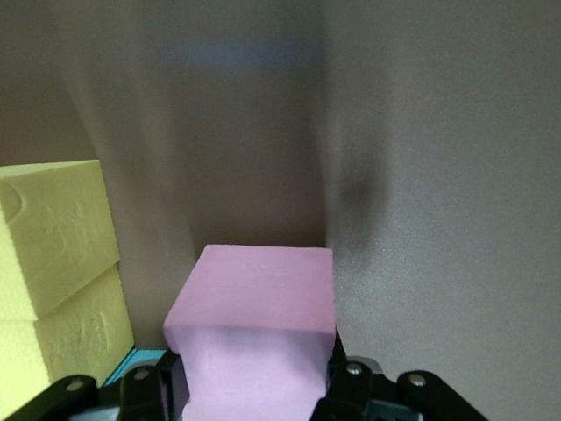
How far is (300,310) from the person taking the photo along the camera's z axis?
0.406 ft

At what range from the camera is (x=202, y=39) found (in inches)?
6.37

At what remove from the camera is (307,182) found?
0.175 metres

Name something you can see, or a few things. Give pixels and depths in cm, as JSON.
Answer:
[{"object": "pink cube", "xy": [254, 338], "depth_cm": 11.8}]

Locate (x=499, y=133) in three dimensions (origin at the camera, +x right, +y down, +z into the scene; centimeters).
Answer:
(10.2, -3.7, 15.8)

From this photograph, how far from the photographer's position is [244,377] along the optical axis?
125 mm

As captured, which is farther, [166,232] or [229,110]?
[166,232]

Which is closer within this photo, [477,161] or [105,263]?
[477,161]

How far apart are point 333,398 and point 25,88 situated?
20.9 cm

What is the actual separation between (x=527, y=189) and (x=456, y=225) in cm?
3.6

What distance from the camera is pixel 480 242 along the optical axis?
0.172 meters

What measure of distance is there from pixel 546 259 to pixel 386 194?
0.290ft

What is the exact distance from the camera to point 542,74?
14.9 cm

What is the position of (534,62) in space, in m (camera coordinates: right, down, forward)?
(0.111, -0.066, 0.149)

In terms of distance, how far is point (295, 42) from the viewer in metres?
0.157

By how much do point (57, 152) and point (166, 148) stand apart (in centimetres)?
6.4

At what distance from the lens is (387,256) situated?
0.591ft

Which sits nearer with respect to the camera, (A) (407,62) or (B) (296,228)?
(A) (407,62)
